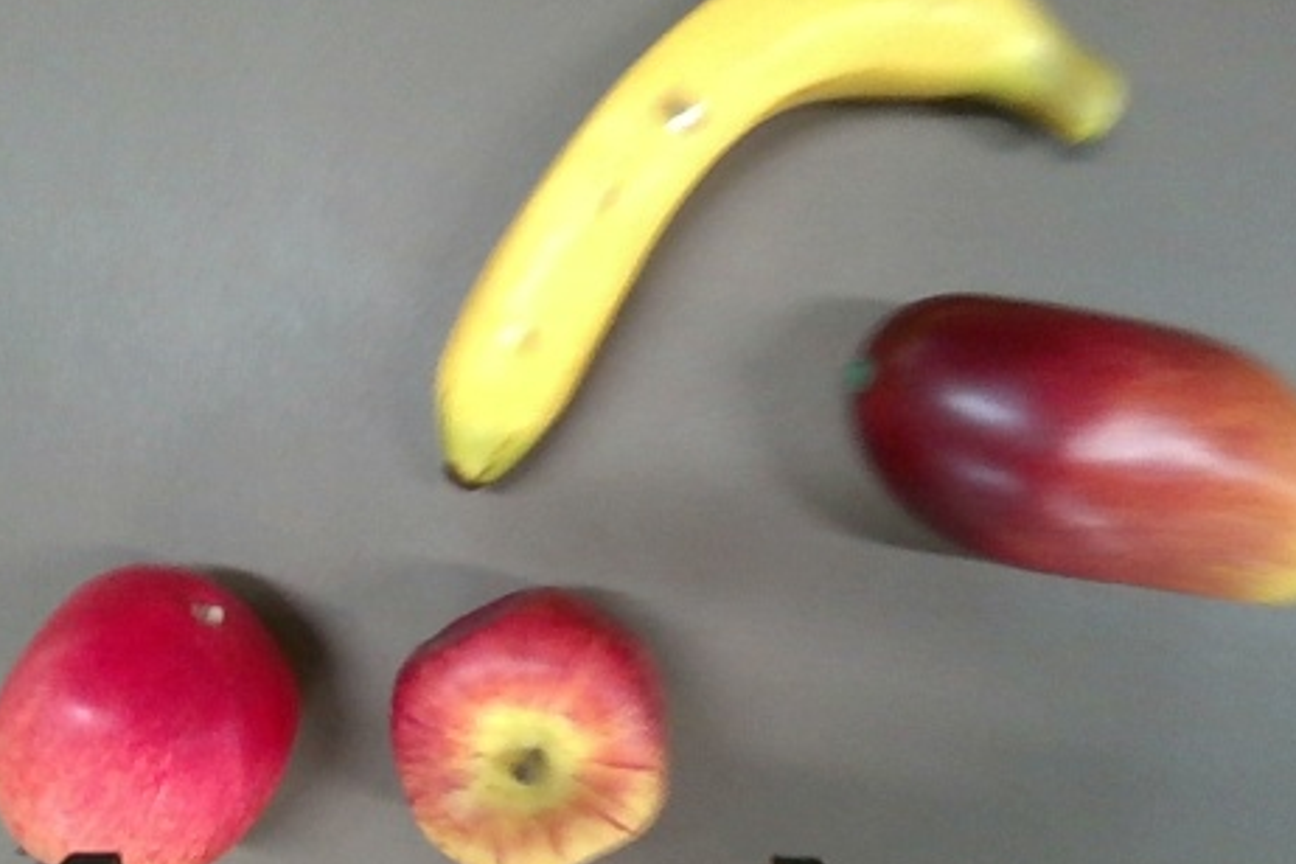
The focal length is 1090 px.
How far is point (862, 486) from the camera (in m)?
0.301
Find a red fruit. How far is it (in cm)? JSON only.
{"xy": [1081, 444], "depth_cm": 24.0}
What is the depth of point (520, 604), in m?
0.259
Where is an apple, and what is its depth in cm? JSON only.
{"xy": [141, 733], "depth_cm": 24.9}
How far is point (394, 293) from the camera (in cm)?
30.8
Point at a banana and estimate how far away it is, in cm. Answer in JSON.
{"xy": [882, 15], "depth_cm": 25.9}
